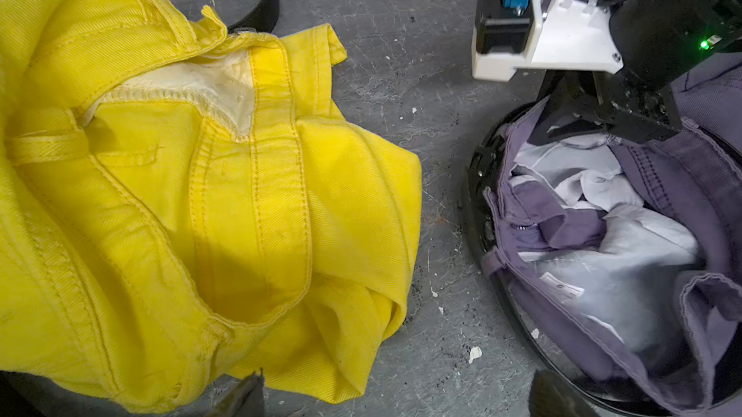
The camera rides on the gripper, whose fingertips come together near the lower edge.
The gripper-frame vertical offset from the gripper line to the black belt at <10, 413> comes out to 12 centimetres down.
Along the gripper's pointing direction, the black belt at <10, 413> lies ahead of the fingertips by 7 centimetres.
To line up with the black belt at <10, 413>, the gripper must shift left.
